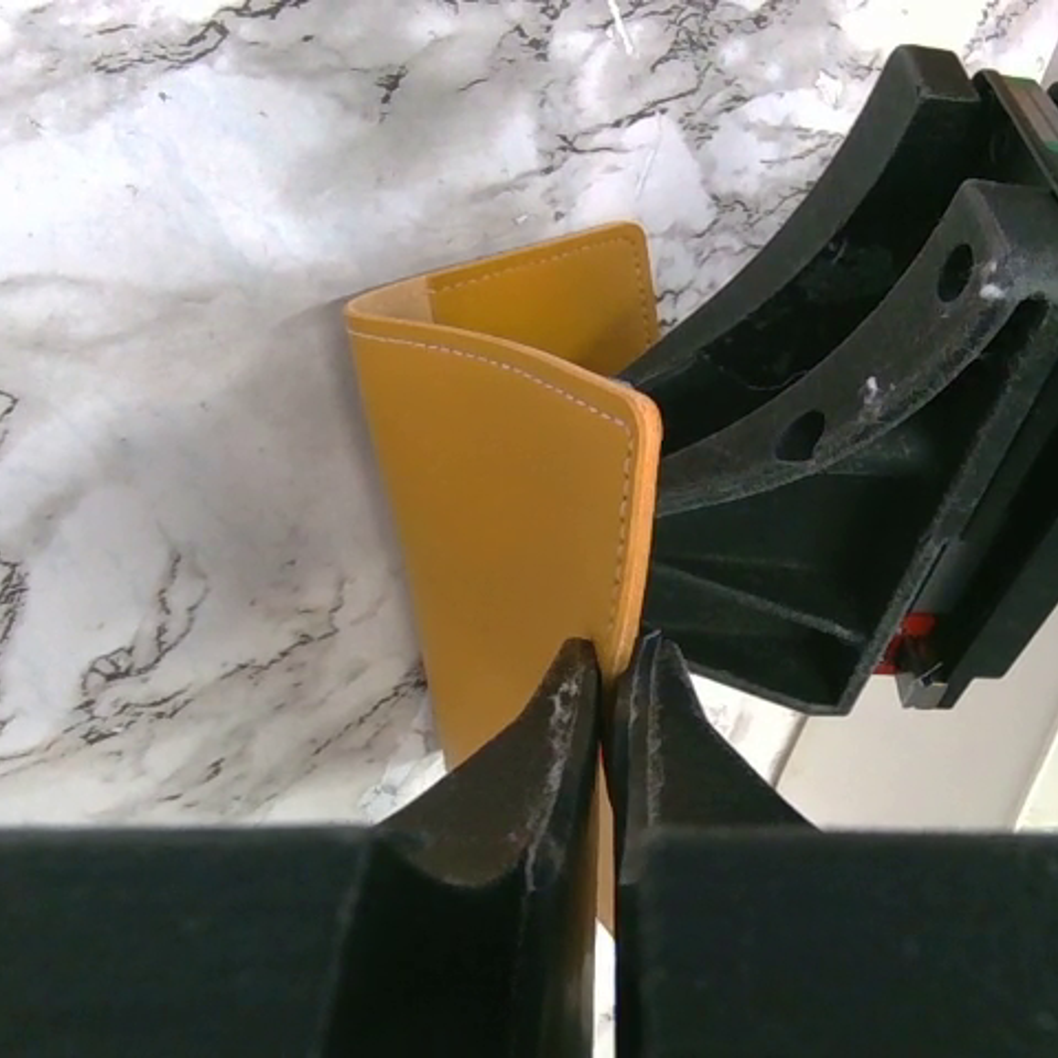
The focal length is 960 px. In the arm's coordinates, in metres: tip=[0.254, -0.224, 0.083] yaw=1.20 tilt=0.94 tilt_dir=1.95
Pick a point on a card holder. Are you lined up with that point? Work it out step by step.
Card holder: at (510, 530)
Where the gripper would land if lowered vertically: (500, 609)
Offset right in the picture: about -0.008 m
Offset up in the picture: about 0.018 m
Picture right, in the arm's axes = (cos(yaw), sin(yaw)) = (cos(1.20), sin(1.20)) = (0.362, 0.932)
Picture up, in the arm's axes = (-sin(yaw), cos(yaw)) = (-0.932, 0.362)
Move = offset right * picture right + offset up * picture up = -0.008 * (0.362, 0.932) + 0.018 * (-0.932, 0.362) = (-0.020, -0.001) m
New position = tip + move = (0.254, -0.224) + (-0.020, -0.001) = (0.234, -0.225) m
Length of the move = sqrt((-0.020)^2 + (-0.001)^2) = 0.02002 m
Lined up (within 0.02 m)? 0.02002 >= 0.02, so no
